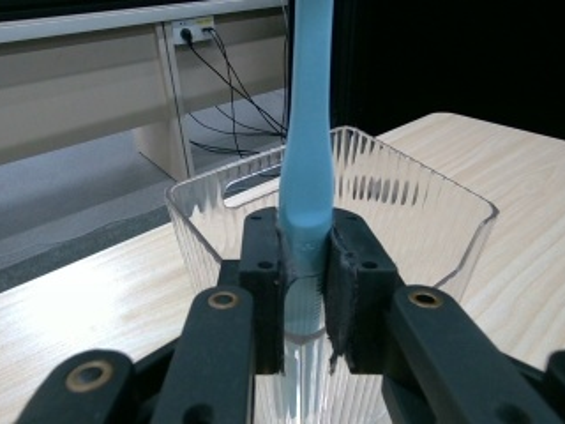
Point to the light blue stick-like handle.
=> [311, 133]
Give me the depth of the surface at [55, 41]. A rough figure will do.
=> roughly 115 centimetres
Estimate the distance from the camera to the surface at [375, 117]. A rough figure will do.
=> roughly 138 centimetres
